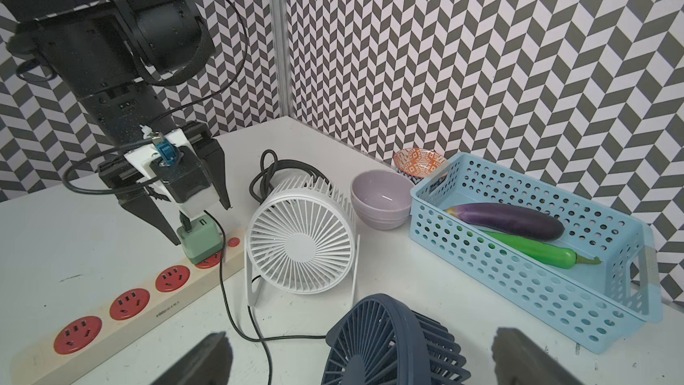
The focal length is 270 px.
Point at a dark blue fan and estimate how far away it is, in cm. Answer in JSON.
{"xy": [386, 359], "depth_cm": 19.1}
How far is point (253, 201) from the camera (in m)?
0.505
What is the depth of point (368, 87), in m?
0.630
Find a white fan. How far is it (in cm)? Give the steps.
Position in the image: (300, 240)
Edge pixels: (246, 245), (355, 225)
Apparent size = √((355 - 246)² + (245 - 225)²) = 111 px
Physical size ≈ 12.8 cm
Depth = focal length × physical size / apparent size = 270 × 12.8 / 111 = 31.1 cm
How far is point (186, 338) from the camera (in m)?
0.307
